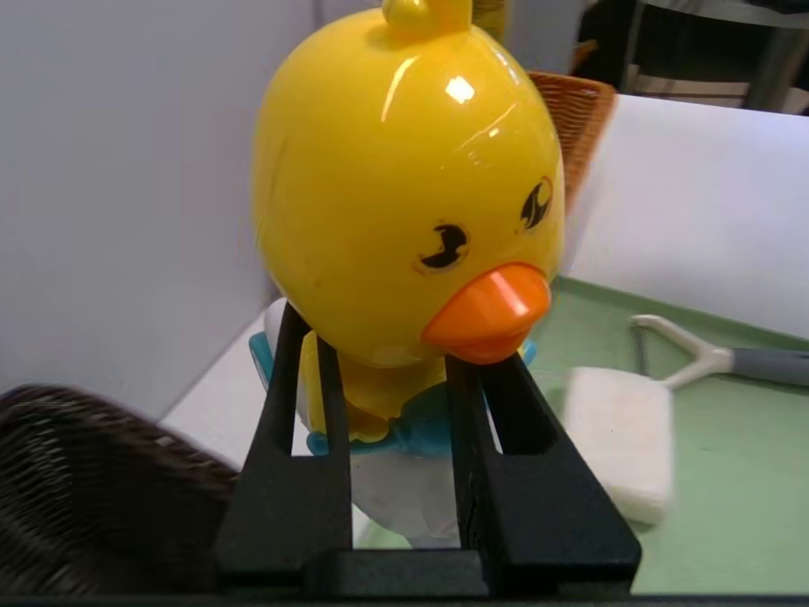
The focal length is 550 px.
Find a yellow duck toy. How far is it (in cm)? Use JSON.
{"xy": [405, 186], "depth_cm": 8.9}
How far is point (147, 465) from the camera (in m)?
0.237
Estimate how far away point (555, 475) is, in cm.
9.4
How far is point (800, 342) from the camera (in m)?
0.367
